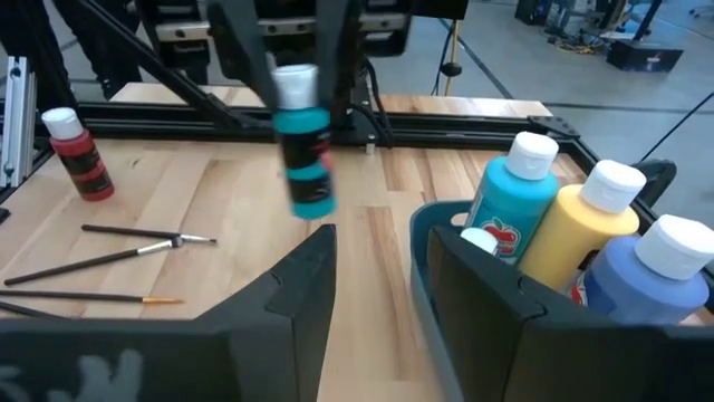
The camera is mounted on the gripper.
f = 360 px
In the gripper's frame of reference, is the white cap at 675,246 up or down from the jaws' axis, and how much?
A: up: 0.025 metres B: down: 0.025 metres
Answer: B: down: 0.025 metres
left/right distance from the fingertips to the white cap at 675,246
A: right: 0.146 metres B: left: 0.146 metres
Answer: A: right: 0.146 metres
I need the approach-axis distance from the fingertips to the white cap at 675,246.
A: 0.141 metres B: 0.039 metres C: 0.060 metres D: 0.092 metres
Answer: C: 0.060 metres
